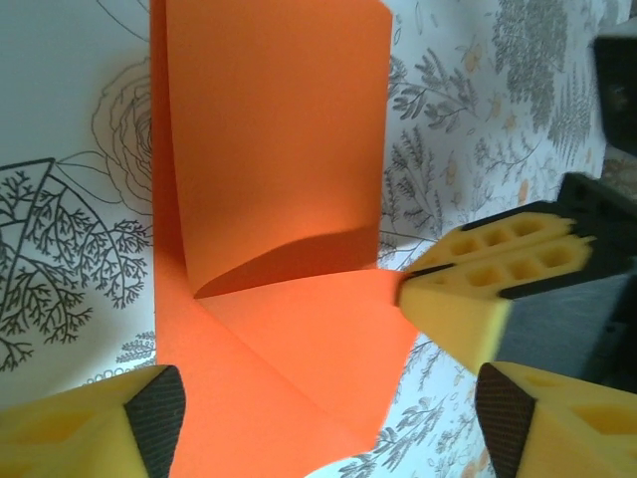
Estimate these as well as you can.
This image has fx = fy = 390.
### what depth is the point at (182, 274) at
11.3 cm.

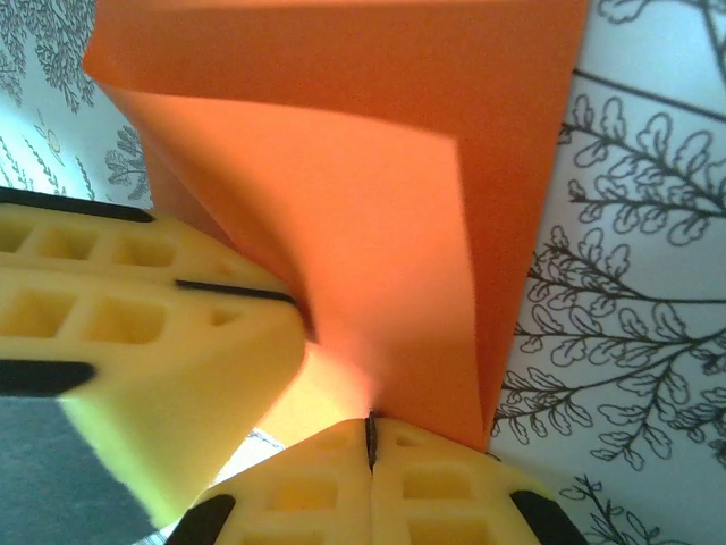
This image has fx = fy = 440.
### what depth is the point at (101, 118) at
11.8 cm.

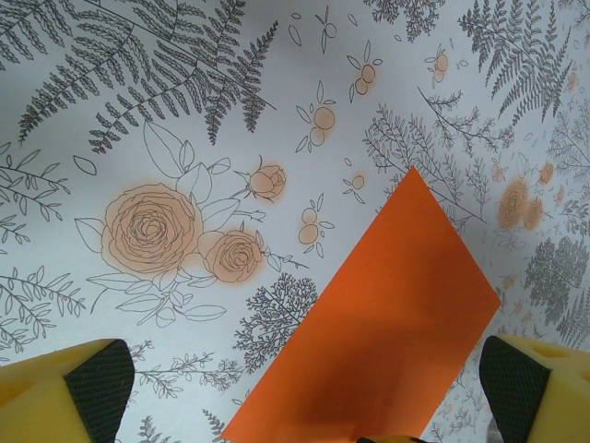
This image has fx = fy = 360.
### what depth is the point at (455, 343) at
30.9 cm.

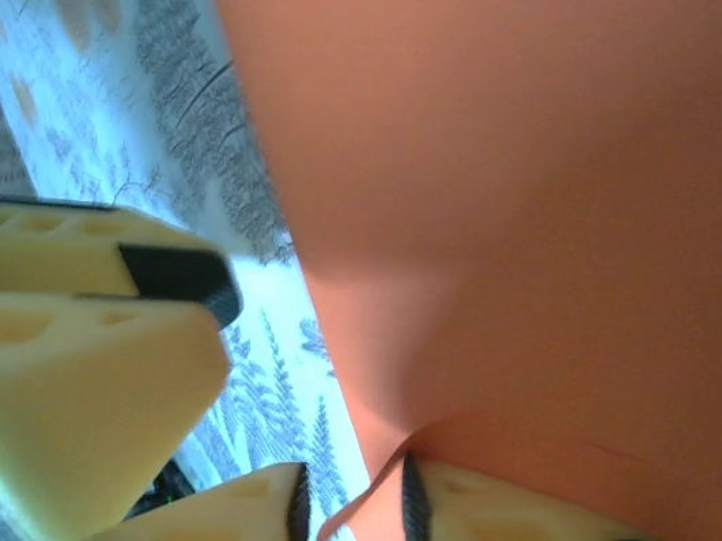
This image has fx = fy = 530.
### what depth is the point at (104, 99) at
18.5 cm.

